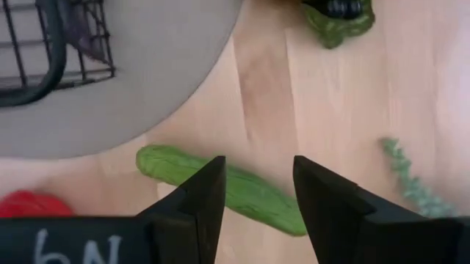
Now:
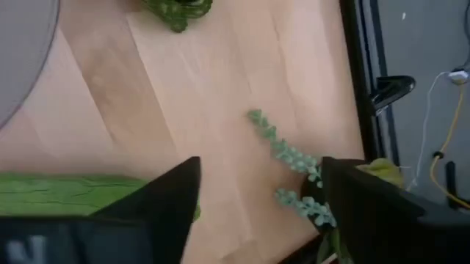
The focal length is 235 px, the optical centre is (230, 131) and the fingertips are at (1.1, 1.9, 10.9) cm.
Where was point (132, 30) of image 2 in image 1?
[287, 43]
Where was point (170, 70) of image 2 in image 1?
[312, 84]
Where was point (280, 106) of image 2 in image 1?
[421, 139]
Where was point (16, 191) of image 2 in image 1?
[178, 164]
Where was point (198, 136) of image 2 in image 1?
[322, 151]
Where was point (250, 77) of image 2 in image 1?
[393, 101]
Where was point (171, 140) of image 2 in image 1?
[297, 150]
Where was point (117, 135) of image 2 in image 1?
[252, 134]
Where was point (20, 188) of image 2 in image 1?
[181, 162]
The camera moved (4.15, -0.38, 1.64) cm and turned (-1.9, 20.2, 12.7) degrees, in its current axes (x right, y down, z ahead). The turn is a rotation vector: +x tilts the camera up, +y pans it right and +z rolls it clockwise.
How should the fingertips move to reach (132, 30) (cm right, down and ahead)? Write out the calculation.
Match in image 1: (287, 43)
Lens distortion: small
Without the rotation = (287, 43) rotated by (1.9, -20.2, -12.7) degrees = (182, 33)
Parallax in x = 182 - 132 = 50 px
Pixels from centre = 182 - 230 = -48 px
Depth = (focal length × move right - pixels from centre × move ahead) / parallax = (235 × 4.15 - (-48) × 1.64) / 50 = (975.25 - (-78.72)) / 50 = 1053.97 / 50 = 21.1 cm
Right of the camera ≈ -8.9 cm
Down from the camera ≈ -9.1 cm
Offset = (right, down, depth) - fingertips = (-8.9, -9.1, 21.1) - (1.1, 1.9, 10.9) = (-10.0, -11.0, 10.2) cm
If I closed now, would that point be between the fingertips? no
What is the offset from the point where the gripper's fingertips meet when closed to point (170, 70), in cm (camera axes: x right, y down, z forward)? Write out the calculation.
Match in image 1: (312, 84)
Lens distortion: small
Without the rotation = (312, 84) rotated by (1.9, -20.2, -12.7) degrees = (214, 71)
Parallax in x = 214 - 170 = 44 px
Pixels from centre = 214 - 230 = -16 px
Depth = (focal length × move right - pixels from centre × move ahead) / parallax = (235 × 4.15 - (-16) × 1.64) / 44 = (975.25 - (-26.24)) / 44 = 1001.49 / 44 = 22.8 cm
Right of the camera = (x - centre x) × depth / focal length = (170 - 230) × 22.8 / 235 = -5.8 cm
Down from the camera = (y - centre y) × depth / focal length = (70 - 131) × 22.8 / 235 = -5.9 cm
Offset = (right, down, depth) - fingertips = (-5.8, -5.9, 22.8) - (1.1, 1.9, 10.9) = (-6.9, -7.8, 11.9) cm
If I closed now, would that point be between the fingertips? no
